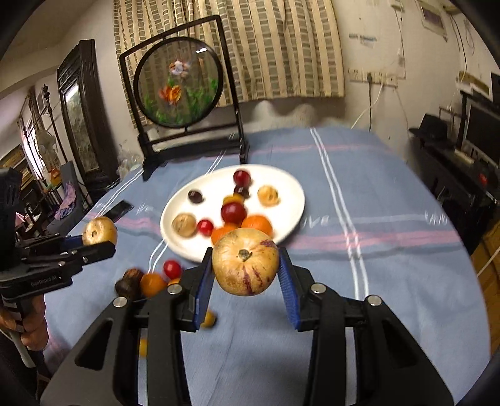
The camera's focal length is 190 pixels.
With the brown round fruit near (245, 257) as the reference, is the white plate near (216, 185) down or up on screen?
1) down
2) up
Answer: 2
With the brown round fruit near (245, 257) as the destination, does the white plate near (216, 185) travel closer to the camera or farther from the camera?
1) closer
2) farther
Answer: 1
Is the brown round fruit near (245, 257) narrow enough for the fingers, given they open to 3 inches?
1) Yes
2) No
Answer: 1
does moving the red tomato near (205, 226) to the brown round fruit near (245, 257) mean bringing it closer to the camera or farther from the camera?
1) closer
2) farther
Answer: 1
